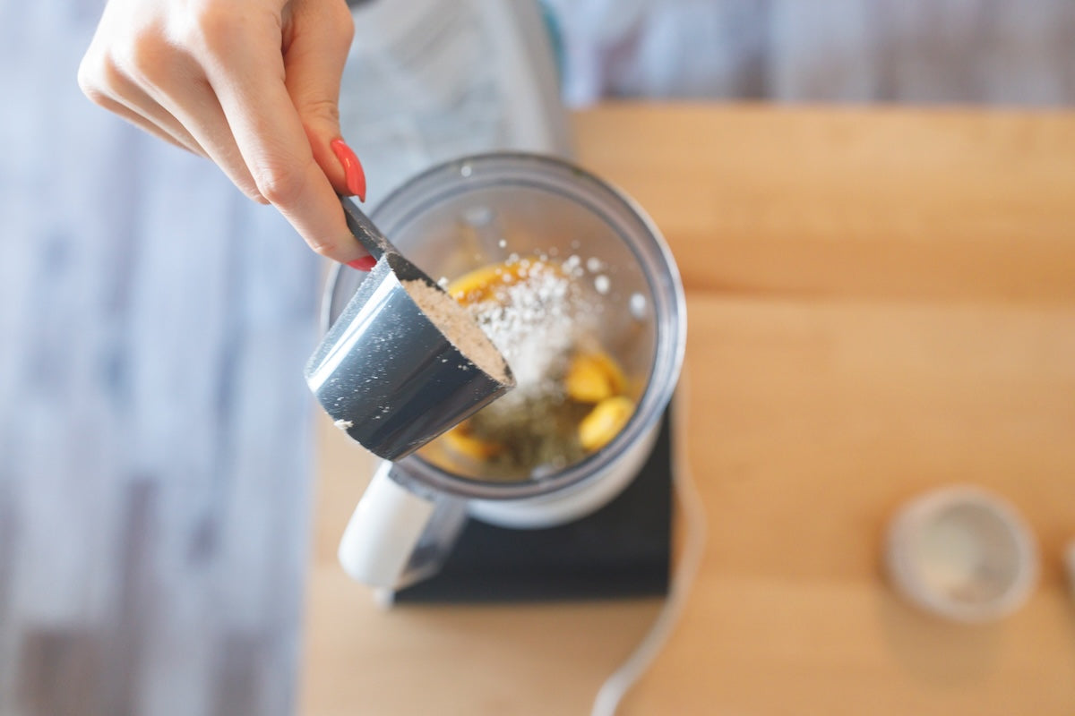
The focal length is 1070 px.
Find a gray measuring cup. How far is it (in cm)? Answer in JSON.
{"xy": [397, 358], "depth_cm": 34.6}
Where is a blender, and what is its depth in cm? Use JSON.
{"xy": [619, 323], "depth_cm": 48.9}
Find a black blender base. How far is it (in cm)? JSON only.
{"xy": [569, 549], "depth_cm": 54.6}
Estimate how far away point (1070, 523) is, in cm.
57.7
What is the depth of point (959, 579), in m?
0.575
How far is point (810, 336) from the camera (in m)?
0.595
